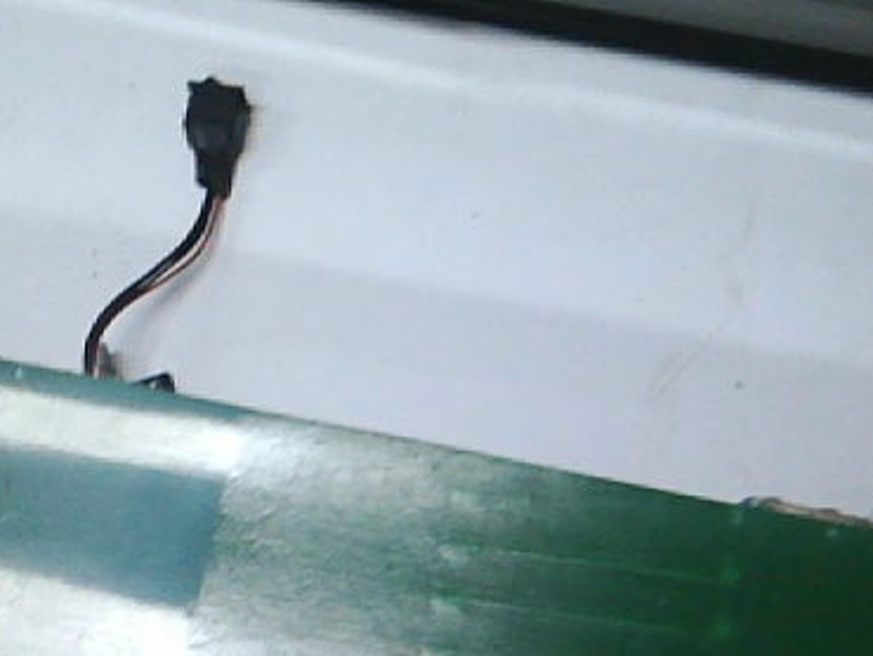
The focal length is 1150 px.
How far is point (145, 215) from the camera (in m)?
0.41
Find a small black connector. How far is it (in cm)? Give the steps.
Pixel: (220, 109)
Endpoints: (207, 188), (222, 83)
Apparent size = sqrt((222 - 207)^2 + (188 - 83)^2) = 106 px
Actual size: about 3.6 cm
Depth = focal length * actual size / apparent size = 1150 * 3.6 / 106 = 39.1 cm
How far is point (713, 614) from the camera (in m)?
0.30
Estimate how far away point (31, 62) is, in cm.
42.0
